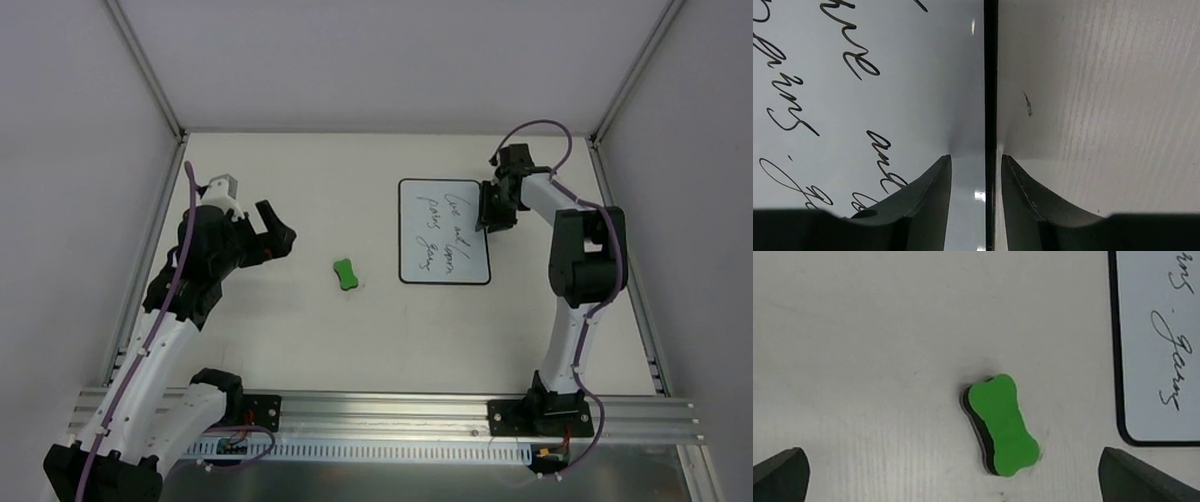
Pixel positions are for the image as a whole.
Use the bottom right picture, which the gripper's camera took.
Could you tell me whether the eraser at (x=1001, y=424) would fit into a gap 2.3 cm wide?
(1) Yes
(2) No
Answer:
2
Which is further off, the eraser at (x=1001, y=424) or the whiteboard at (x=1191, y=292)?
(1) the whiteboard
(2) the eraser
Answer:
1
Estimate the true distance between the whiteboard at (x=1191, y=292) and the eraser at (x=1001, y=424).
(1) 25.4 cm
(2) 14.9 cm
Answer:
1
